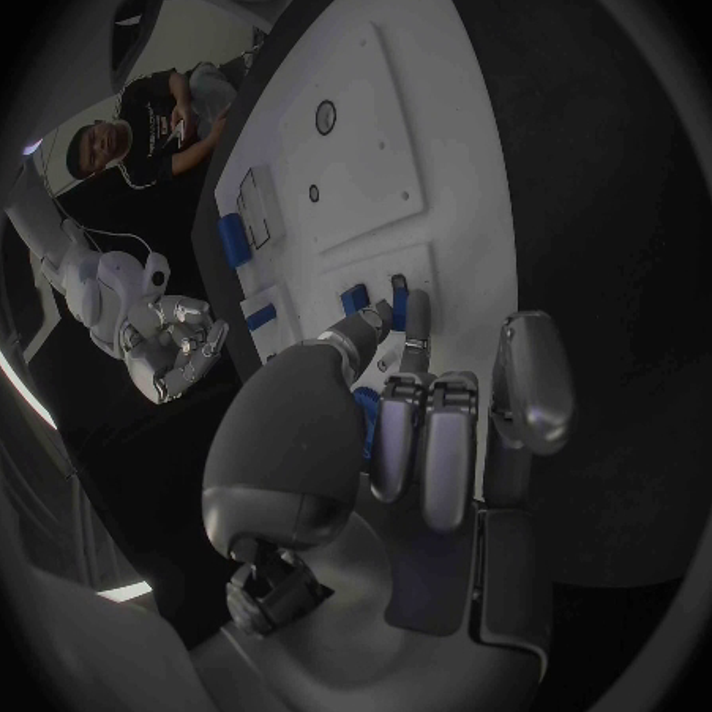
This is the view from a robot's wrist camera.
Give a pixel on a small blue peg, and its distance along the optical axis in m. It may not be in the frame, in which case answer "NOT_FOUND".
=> (398,294), 0.142 meters
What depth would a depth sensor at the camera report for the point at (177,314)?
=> 0.200 meters.
